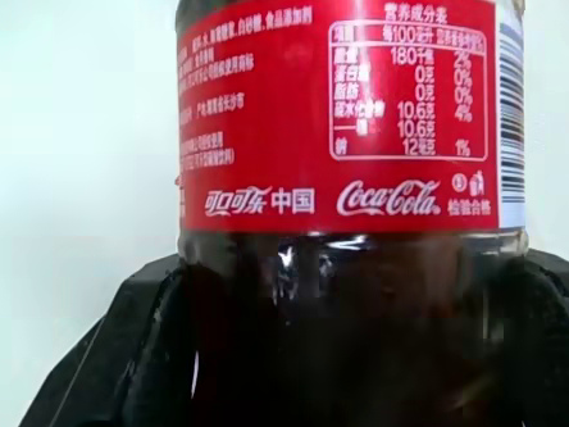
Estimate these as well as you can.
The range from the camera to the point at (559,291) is 0.072 m.
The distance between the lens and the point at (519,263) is 0.079 m.
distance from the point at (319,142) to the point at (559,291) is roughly 0.041 m
